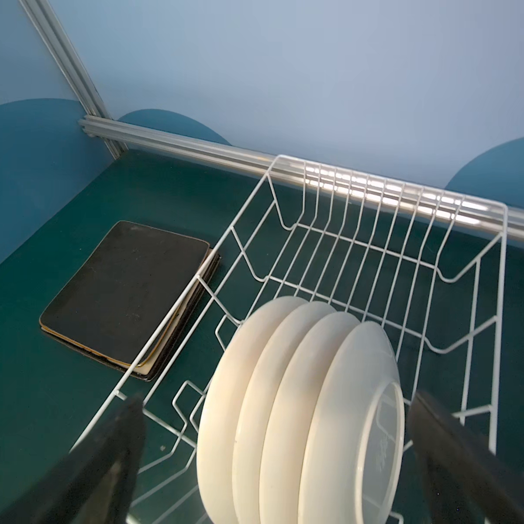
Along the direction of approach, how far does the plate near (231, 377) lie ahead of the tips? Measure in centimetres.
9.7 cm
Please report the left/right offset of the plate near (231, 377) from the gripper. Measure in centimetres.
3.0 cm to the left
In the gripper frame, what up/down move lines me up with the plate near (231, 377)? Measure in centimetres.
9.8 cm down
